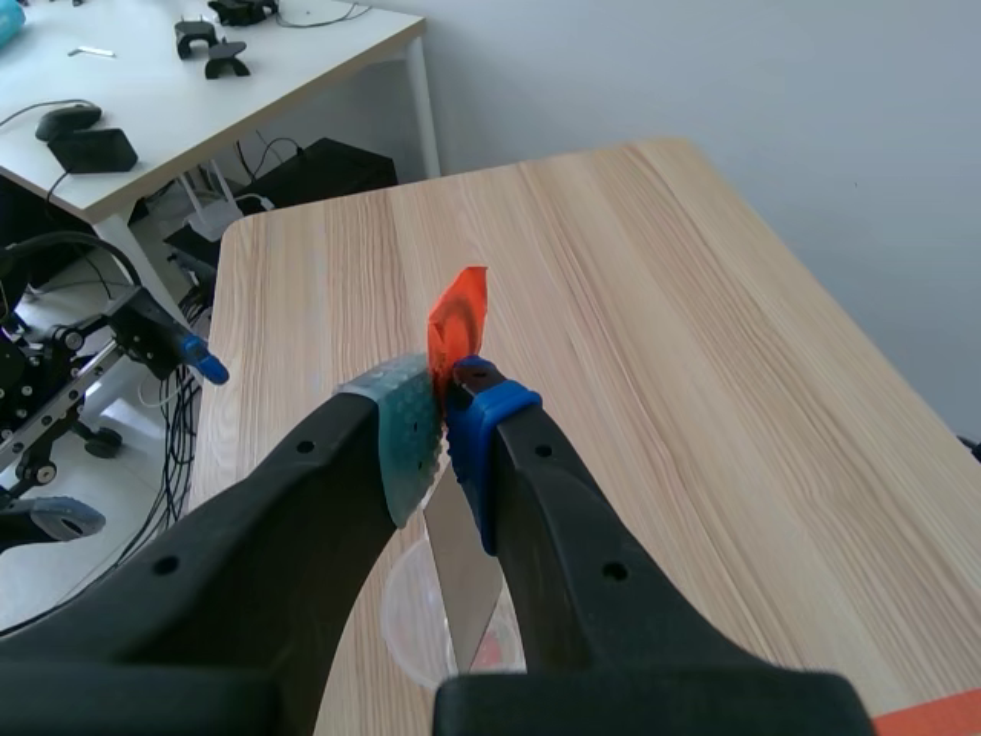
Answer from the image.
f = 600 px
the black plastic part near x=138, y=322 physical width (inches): 2.1
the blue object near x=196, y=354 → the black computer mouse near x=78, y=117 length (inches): 30.5
